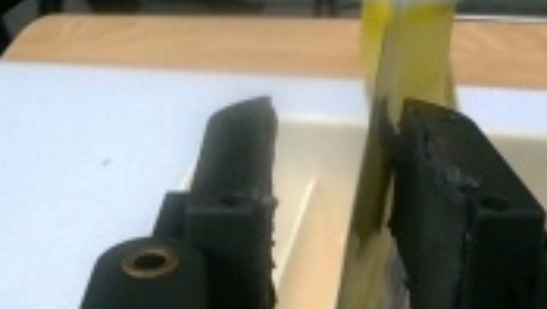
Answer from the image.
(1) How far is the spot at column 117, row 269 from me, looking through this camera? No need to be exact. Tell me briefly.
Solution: Measured from the camera, the spot at column 117, row 269 is 0.07 m away.
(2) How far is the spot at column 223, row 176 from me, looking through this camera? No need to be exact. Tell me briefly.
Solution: Measured from the camera, the spot at column 223, row 176 is 0.08 m away.
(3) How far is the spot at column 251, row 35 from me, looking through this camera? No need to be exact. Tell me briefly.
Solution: Measured from the camera, the spot at column 251, row 35 is 0.49 m away.
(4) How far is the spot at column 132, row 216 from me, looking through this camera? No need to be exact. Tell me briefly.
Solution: Measured from the camera, the spot at column 132, row 216 is 0.39 m away.
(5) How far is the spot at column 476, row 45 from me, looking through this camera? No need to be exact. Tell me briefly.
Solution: Measured from the camera, the spot at column 476, row 45 is 0.43 m away.
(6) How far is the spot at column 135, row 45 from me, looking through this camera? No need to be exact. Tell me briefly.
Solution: Measured from the camera, the spot at column 135, row 45 is 0.52 m away.
